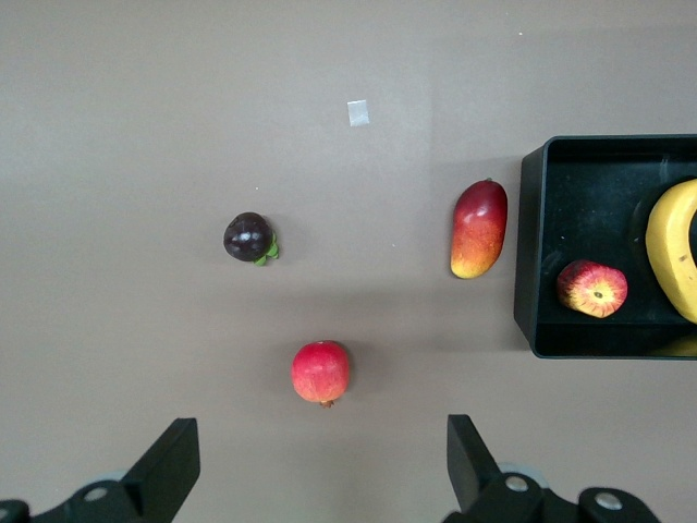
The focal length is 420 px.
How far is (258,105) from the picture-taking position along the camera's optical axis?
0.535m

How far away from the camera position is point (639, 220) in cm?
53.4

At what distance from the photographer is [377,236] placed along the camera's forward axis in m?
0.554

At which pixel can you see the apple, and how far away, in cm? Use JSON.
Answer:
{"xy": [592, 289], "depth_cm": 48.7}

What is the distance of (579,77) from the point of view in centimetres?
50.6

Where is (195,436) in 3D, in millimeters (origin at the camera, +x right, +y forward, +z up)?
(-55, 148, -60)

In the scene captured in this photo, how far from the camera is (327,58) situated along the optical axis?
520 millimetres

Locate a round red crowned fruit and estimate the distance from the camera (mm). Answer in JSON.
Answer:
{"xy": [319, 372], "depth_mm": 528}

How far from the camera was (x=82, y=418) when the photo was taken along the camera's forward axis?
0.634 metres

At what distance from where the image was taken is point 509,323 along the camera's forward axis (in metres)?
0.565

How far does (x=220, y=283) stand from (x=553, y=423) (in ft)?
1.649

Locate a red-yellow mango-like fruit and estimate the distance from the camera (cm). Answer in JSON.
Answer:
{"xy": [480, 227], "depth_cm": 49.2}

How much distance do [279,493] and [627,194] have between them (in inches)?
25.19

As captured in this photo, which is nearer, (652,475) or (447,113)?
(447,113)

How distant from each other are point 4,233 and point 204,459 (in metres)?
0.431

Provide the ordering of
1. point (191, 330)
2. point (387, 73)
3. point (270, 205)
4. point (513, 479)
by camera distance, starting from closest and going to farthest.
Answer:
point (513, 479) < point (387, 73) < point (270, 205) < point (191, 330)

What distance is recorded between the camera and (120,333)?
0.605 m

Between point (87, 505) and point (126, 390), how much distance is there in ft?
1.973

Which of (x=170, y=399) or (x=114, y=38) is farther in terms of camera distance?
(x=170, y=399)

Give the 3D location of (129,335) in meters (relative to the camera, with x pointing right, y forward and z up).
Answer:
(-0.321, 0.604, -0.099)

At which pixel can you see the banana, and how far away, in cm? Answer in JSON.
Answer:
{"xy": [675, 251], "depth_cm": 49.0}

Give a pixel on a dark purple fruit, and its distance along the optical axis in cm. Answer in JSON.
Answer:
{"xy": [249, 235], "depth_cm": 51.4}
